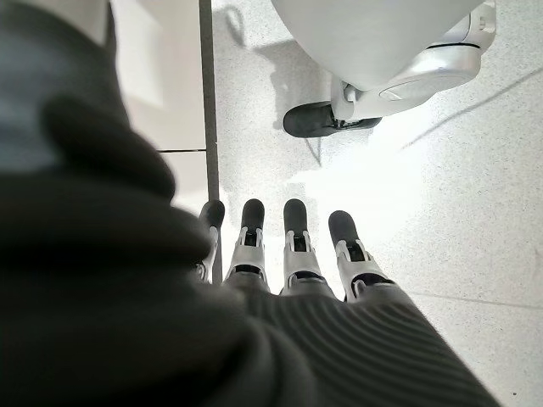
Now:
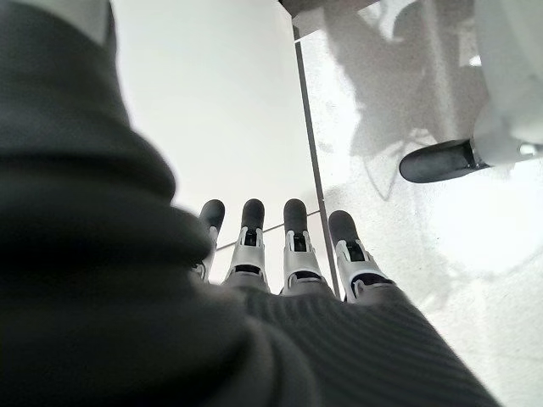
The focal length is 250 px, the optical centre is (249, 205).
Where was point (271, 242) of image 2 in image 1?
hidden
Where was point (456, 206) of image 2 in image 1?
[320, 161]
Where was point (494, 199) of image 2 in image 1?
[346, 158]
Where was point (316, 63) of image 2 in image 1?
out of view
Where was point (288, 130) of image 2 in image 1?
[175, 55]
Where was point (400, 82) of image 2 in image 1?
[296, 35]
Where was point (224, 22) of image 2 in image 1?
out of view
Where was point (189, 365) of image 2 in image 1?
on the gripper
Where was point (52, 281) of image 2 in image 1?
on the gripper
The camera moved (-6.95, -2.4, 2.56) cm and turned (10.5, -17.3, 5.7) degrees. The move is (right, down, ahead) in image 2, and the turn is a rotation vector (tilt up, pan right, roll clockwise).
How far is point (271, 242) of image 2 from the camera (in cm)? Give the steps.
Match in image 1: hidden, so can't triangulate
Estimated depth ≈ 33.5 cm
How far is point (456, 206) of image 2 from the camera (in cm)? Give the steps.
Match in image 1: (320, 161)
Lens distortion: small
Without the rotation = (320, 161) rotated by (-10.5, 17.3, -5.7) degrees = (407, 193)
Shift in x = 407 − 456 = -49 px
Pixels from centre = 407 − 249 = 158 px
Depth = (focal length × move right − pixels from centre × move ahead) / shift = (250 × (-6.95) − 158 × 2.56) / (-49) = (-1737.5 − 404.48) / (-49) = -2141.98 / (-49) = 43.7 cm
